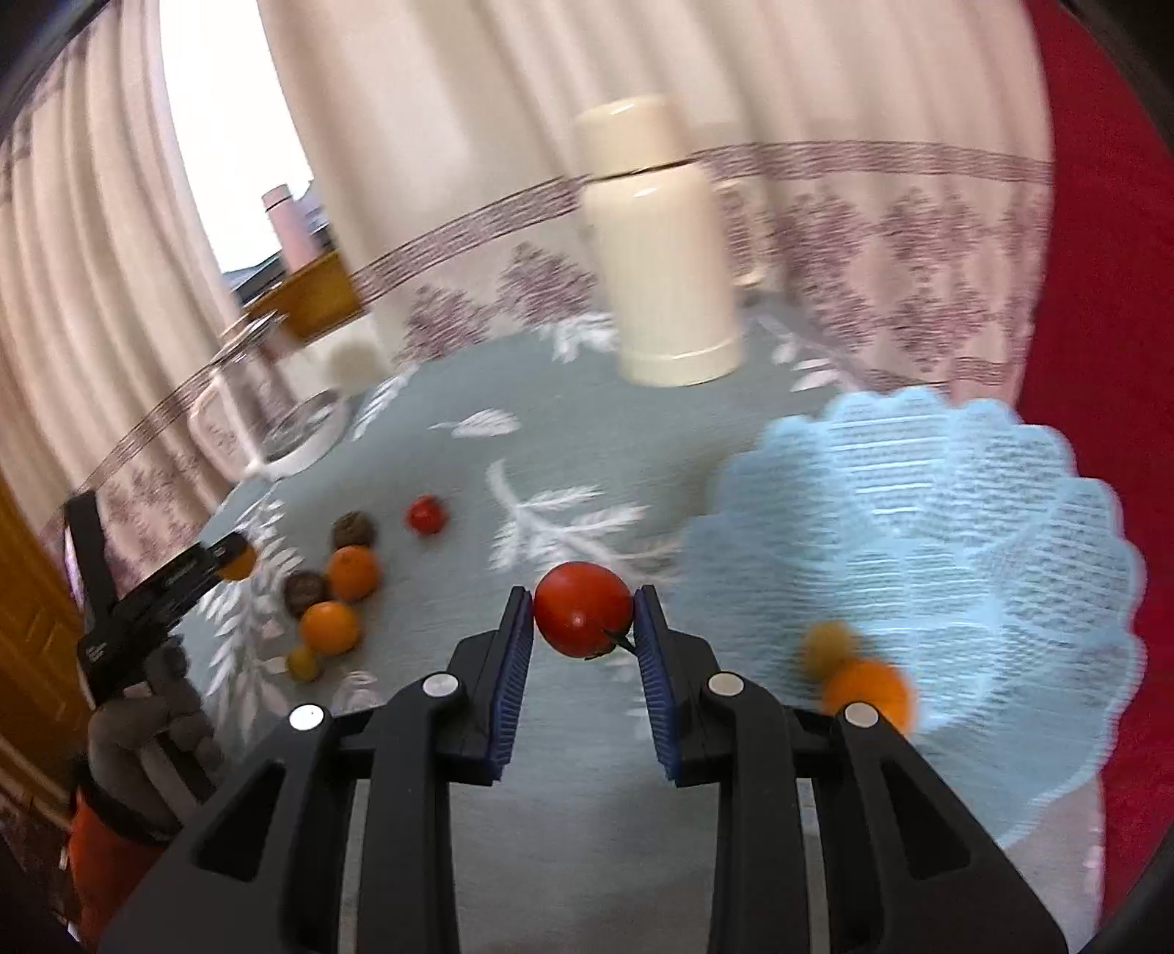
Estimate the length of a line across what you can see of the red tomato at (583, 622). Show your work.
Real span ≈ 2.7 cm
Opposite edges: (583, 561), (583, 659)
Apparent span = 659 − 561 = 98 px
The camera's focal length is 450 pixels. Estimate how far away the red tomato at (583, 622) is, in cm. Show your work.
Distance = focal length × real span ÷ apparent span = 450 × 2.7 ÷ 98 = 12.4 cm
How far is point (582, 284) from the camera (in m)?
0.559
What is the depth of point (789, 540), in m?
0.210
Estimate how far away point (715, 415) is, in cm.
32.8
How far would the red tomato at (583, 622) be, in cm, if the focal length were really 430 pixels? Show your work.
Distance = focal length × real span ÷ apparent span = 430 × 2.7 ÷ 98 = 11.8 cm
